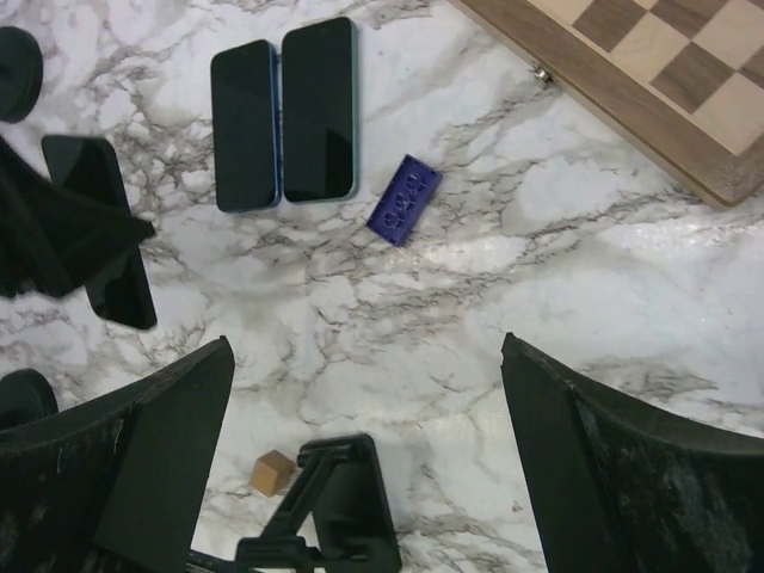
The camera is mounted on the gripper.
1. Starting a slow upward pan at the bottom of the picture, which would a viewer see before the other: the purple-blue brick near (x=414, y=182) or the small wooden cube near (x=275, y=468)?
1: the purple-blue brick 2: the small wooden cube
2
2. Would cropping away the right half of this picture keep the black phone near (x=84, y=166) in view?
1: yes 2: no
1
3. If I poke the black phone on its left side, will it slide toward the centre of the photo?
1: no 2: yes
2
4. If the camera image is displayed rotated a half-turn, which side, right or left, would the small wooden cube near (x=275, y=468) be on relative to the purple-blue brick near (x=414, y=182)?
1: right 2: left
1
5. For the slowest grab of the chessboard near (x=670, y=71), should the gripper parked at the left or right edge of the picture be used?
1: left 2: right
1
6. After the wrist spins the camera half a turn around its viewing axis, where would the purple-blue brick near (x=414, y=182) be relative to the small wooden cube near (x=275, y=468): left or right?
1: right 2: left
2
